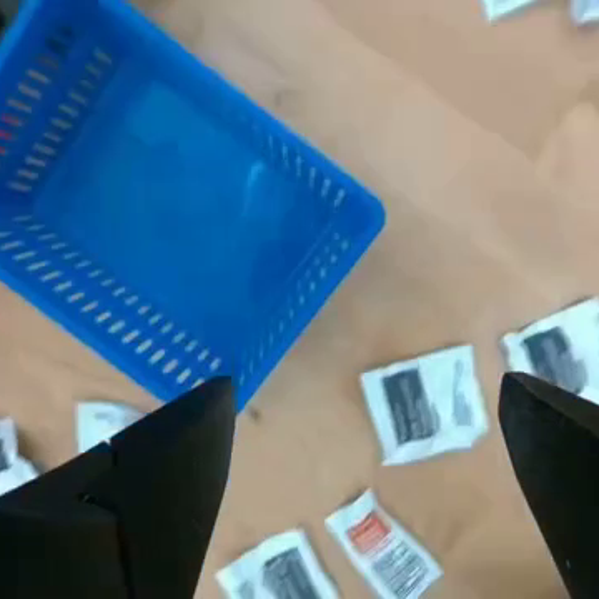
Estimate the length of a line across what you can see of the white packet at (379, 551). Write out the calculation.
Actual size: about 3.2 cm
Edges: (358, 569), (405, 531)
Size in the image = sqrt((405 - 358)^2 + (569 - 531)^2) = 60 px
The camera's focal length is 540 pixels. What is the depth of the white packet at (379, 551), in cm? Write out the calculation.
Depth = focal length * actual size / size in the image = 540 * 3.2 / 60 = 28.8 cm
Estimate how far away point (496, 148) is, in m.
0.25
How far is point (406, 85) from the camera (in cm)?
24.5
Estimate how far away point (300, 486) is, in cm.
27.7
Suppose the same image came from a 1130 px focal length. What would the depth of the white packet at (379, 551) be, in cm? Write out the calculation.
Depth = focal length * actual size / size in the image = 1130 * 3.2 / 60 = 60.3 cm
